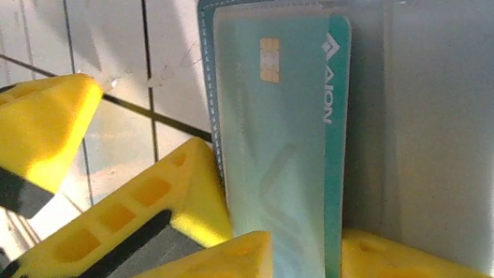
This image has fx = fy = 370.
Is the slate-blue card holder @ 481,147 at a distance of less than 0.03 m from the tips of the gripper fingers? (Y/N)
N.

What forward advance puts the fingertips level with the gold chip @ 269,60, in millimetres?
15 mm.

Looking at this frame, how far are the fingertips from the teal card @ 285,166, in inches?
0.9 in.

